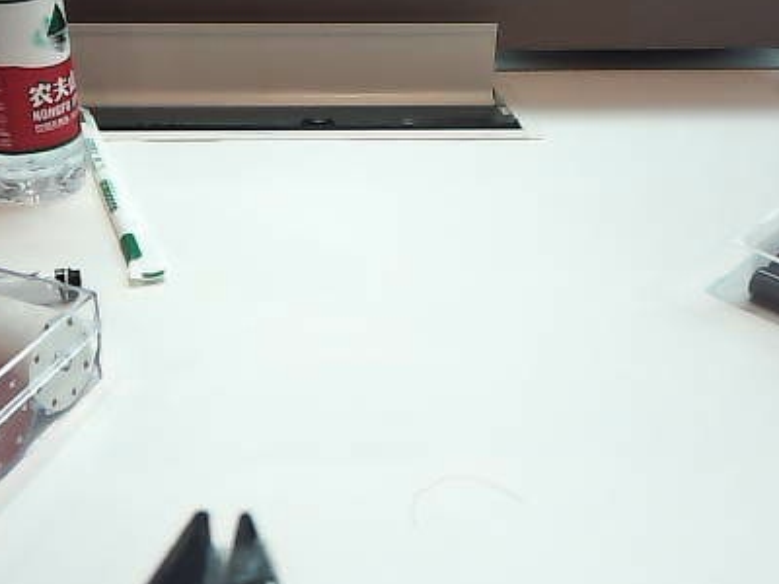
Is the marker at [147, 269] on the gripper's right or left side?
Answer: Left, judging by the image.
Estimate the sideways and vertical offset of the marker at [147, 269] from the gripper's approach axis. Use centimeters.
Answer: Move 7.5 centimeters to the left and 17.6 centimeters down.
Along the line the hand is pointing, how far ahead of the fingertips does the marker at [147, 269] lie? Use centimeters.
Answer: About 31.6 centimeters along the axis.
